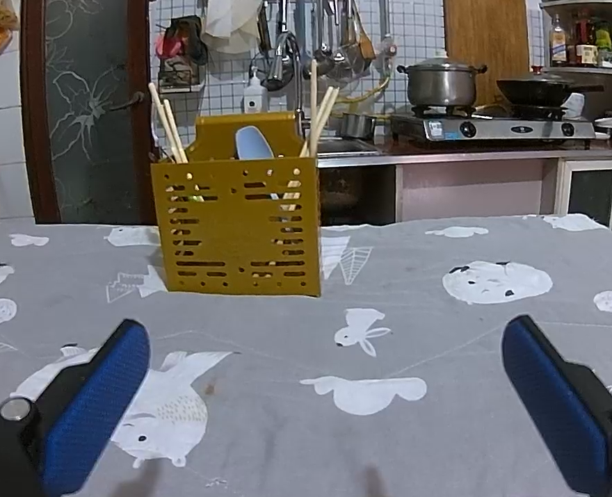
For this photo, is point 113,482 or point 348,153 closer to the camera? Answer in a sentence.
It looks like point 113,482 is nearer.
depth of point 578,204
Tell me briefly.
Estimated at 1.28 m.
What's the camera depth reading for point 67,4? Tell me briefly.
Close to 1.38 m.
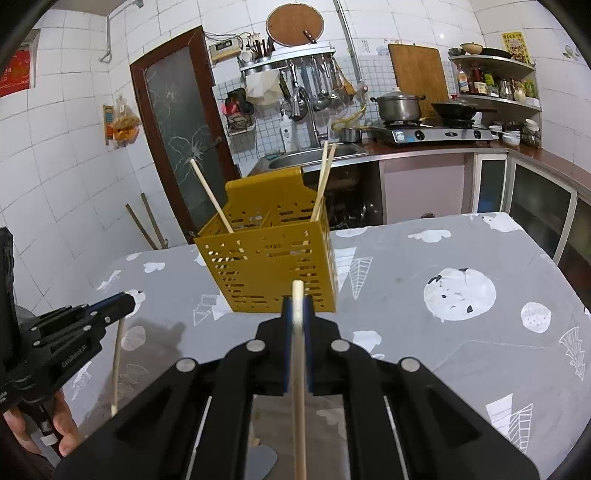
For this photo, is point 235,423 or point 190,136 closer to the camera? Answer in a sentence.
It looks like point 235,423 is nearer.
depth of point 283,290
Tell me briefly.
Estimated at 0.27 m.
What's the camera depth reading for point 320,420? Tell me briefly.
Close to 0.16 m.
